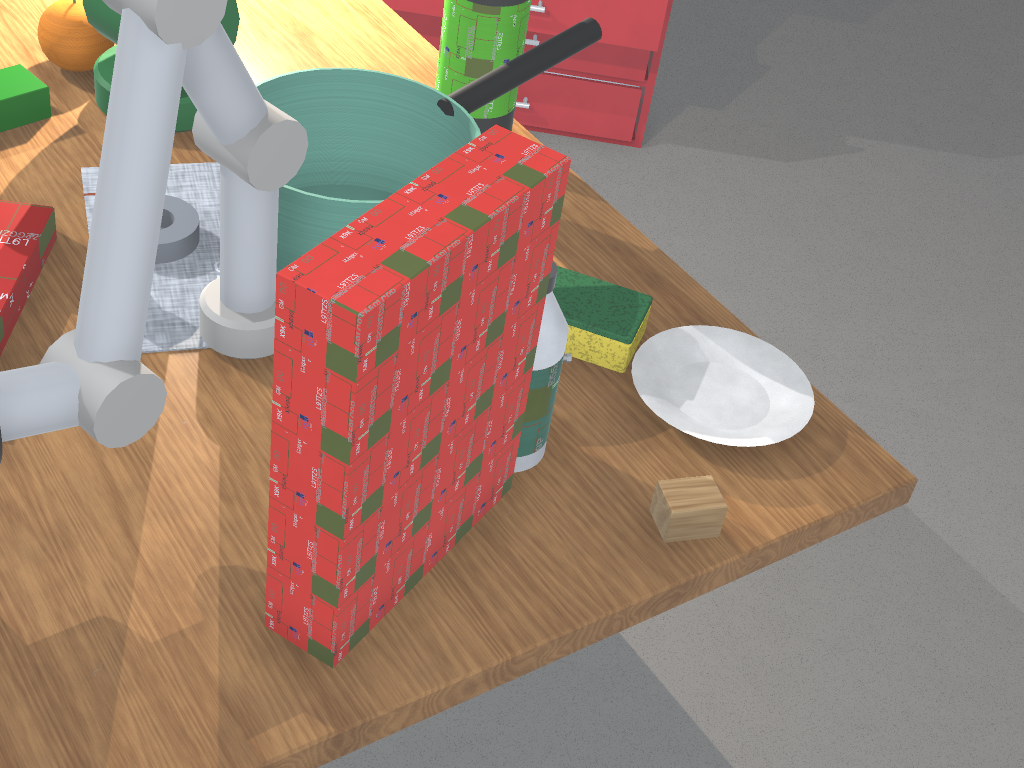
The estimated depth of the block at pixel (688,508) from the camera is 975 mm.
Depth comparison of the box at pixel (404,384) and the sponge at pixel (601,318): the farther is the sponge.
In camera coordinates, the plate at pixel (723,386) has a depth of 1122 mm.
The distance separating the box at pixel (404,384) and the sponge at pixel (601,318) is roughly 365 mm.
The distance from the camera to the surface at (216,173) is 1259 mm.
